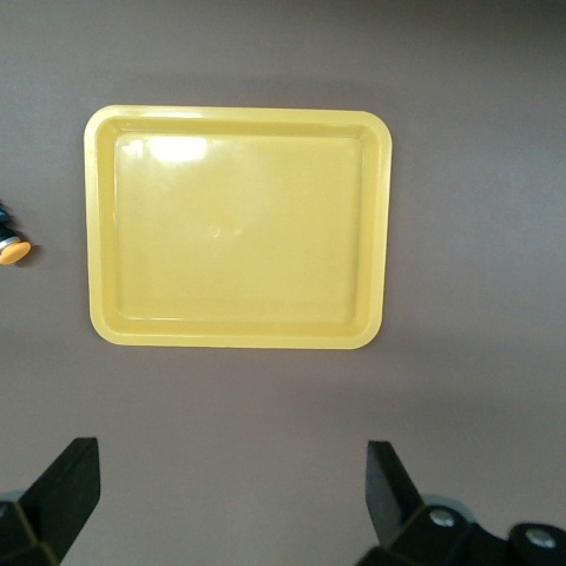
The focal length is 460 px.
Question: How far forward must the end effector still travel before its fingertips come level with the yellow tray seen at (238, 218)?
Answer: 0.382 m

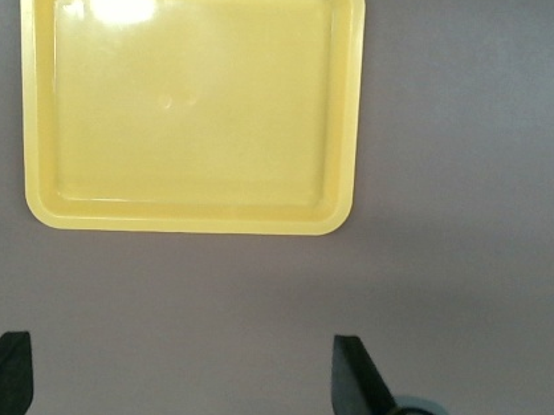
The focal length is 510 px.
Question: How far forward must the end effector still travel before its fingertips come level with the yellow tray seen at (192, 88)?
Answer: 0.383 m

